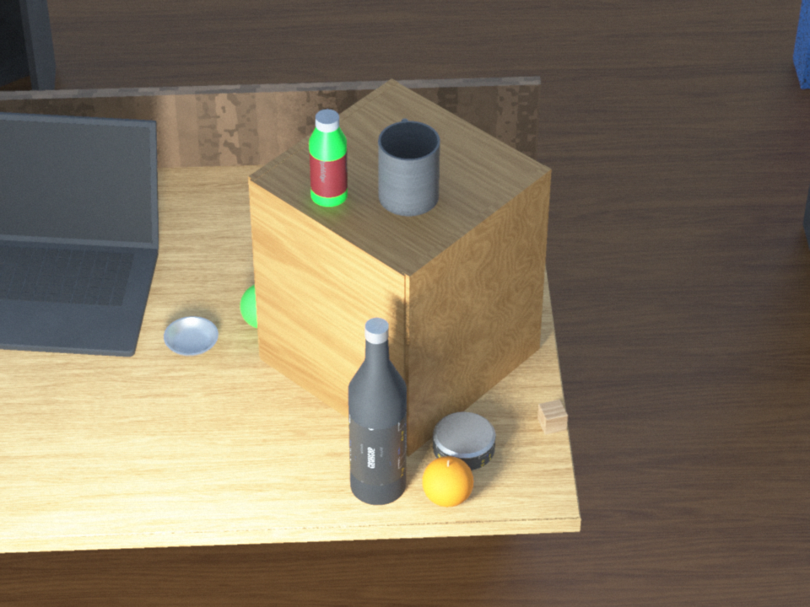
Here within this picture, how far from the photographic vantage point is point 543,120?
4.835 m

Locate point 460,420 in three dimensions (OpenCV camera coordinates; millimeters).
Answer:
(76, 160, 3011)

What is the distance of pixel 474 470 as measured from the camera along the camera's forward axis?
9.800ft

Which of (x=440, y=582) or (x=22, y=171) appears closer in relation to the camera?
(x=22, y=171)

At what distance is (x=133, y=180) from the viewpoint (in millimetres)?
3246

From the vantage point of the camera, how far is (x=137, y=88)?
335.4 centimetres

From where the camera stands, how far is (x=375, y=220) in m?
2.850

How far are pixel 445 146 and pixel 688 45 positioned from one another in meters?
2.190

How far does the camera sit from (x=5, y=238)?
3.303 meters

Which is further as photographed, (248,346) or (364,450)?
(248,346)

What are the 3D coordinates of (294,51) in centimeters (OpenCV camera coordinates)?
(-25.1, -57.3, 501.0)

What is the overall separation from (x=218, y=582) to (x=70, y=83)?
1.479 metres

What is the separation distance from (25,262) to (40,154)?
163mm

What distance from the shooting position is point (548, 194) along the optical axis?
2950mm

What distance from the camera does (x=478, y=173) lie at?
2.918m

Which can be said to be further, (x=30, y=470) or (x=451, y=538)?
(x=451, y=538)

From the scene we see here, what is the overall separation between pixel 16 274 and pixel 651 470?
1386 millimetres

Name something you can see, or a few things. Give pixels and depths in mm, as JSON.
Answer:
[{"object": "bottle", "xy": [377, 422], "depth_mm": 2833}, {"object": "cube", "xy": [552, 416], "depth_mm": 3021}]
